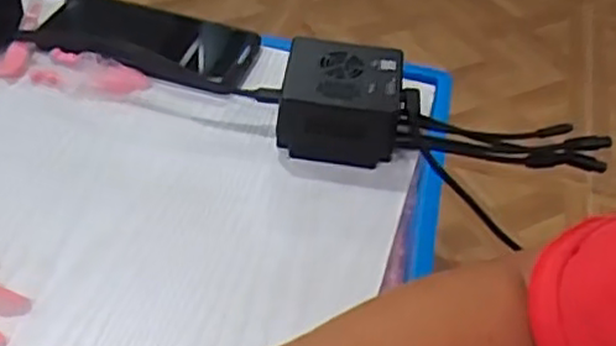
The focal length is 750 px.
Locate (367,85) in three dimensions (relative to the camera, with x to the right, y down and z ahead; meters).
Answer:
(0.039, -0.057, 0.488)

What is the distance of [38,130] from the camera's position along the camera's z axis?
1.650ft

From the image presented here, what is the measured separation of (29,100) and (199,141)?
0.126 m

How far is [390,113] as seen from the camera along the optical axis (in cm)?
47.3

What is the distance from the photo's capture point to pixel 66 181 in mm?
472

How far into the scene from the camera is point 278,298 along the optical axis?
42.0 centimetres

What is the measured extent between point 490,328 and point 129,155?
0.263 m

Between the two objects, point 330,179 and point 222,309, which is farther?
point 330,179

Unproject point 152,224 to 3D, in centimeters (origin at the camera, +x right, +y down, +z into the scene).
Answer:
(-9.3, 3.1, 44.8)

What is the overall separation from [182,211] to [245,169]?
5.4 centimetres

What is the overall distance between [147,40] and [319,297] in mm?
297

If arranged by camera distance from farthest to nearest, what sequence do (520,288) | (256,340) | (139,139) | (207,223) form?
(139,139) → (207,223) → (256,340) → (520,288)

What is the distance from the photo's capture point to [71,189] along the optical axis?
46.5 centimetres

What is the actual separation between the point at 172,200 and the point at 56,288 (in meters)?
0.091

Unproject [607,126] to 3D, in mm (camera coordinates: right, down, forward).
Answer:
(677, -105, 1707)

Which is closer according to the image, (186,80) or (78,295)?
(78,295)

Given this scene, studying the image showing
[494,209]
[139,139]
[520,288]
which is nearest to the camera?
[520,288]

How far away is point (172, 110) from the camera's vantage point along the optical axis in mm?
532

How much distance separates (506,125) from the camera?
177.1cm

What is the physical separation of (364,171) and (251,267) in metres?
0.111

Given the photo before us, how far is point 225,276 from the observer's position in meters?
0.427

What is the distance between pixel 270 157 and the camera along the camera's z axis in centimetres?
49.9

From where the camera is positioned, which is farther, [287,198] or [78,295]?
[287,198]
